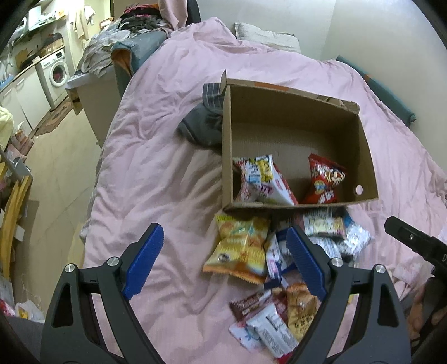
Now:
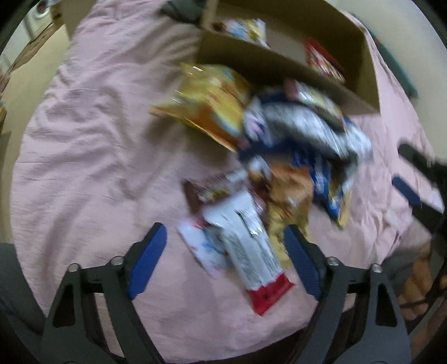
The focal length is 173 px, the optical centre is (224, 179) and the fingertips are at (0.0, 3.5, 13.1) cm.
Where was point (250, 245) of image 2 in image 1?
[275, 334]
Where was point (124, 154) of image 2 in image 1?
[184, 288]
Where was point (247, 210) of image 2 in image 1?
[273, 315]
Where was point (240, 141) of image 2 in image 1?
[264, 277]
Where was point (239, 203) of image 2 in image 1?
[267, 311]
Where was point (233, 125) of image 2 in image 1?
[259, 268]
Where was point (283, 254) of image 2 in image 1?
[298, 334]
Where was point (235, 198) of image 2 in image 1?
[264, 308]
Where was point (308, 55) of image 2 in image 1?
[311, 171]
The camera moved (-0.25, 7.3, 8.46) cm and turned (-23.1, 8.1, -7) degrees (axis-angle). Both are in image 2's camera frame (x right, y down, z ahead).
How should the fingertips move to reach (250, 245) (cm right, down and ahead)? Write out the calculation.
Match in image 1: (275, 334)
Lens distortion: too large to triangulate
Depth ≈ 13.2 cm
Right of the camera ≈ 2.1 cm
Down from the camera ≈ 5.3 cm
Offset = (right, down, depth) − fingertips = (2.1, 5.3, 13.2) − (0.0, 3.5, 13.1) = (2.1, 1.8, 0.1) cm
Between the fingers? maybe
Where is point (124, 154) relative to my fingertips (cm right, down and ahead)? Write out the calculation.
Match in image 1: (184, 288)
Lens distortion: too large to triangulate
Depth ≈ 14.1 cm
Right of the camera ≈ -9.3 cm
Down from the camera ≈ -2.3 cm
Offset = (right, down, depth) − fingertips = (-9.3, -2.3, 14.1) − (0.0, 3.5, 13.1) = (-9.3, -5.8, 1.0) cm
Between the fingers? no
